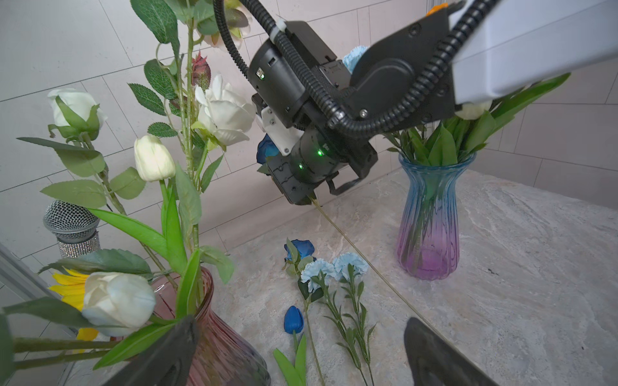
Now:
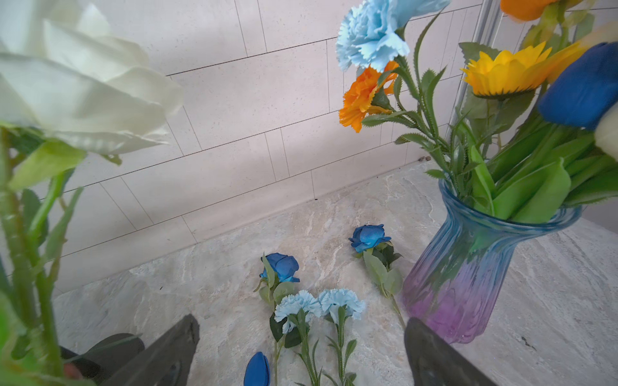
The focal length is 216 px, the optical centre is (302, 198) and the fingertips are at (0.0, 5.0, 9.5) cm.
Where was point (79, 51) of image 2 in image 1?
[230, 98]
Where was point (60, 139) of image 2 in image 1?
[217, 133]
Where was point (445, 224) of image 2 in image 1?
[412, 189]
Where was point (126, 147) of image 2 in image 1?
[236, 138]
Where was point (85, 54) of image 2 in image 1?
[232, 99]
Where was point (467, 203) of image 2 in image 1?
[414, 163]
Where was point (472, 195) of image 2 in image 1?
[417, 159]
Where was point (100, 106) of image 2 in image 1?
[235, 118]
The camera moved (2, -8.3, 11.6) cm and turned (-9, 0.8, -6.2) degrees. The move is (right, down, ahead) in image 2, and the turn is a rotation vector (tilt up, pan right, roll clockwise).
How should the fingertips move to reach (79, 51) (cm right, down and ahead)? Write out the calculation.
Same point in image 1: (230, 98)
Lens distortion: small
Without the rotation = (230, 98) rotated by (9, -0.8, 6.2) degrees = (234, 44)
Disparity in x = 234 - 79 = 155 px
Pixels from centre = 234 - 302 = -68 px
Depth = (focal length * move right - pixels from centre * move ahead) / disparity = (216 * 2 - (-68) * 11.6) / 155 = (432 - (-788.8)) / 155 = 1220.8 / 155 = 7.9 cm
Right of the camera ≈ -8.2 cm
Down from the camera ≈ -5.0 cm
From the fingertips = (right, down, depth) - fingertips = (-8.2, -5.0, 7.9) - (0.0, 5.0, 9.5) = (-8.2, -10.0, -1.6) cm
Is that point where the fingertips would close? no
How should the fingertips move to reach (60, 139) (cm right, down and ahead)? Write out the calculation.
Same point in image 1: (217, 133)
Lens distortion: small
Without the rotation = (217, 133) rotated by (9, -0.8, 6.2) degrees = (218, 83)
Disparity in x = 218 - 60 = 158 px
Pixels from centre = 218 - 302 = -84 px
Depth = (focal length * move right - pixels from centre * move ahead) / disparity = (216 * 2 - (-84) * 11.6) / 158 = (432 - (-974.4)) / 158 = 1406.4 / 158 = 8.9 cm
Right of the camera = (x - centre x) * depth / focal length = (60 - 302) * 8.9 / 216 = -10.0 cm
Down from the camera = (y - centre y) * depth / focal length = (139 - 198) * 8.9 / 216 = -2.4 cm
From the fingertips = (right, down, depth) - fingertips = (-10.0, -2.4, 8.9) - (0.0, 5.0, 9.5) = (-10.0, -7.4, -0.6) cm
Is that point where the fingertips would close? no
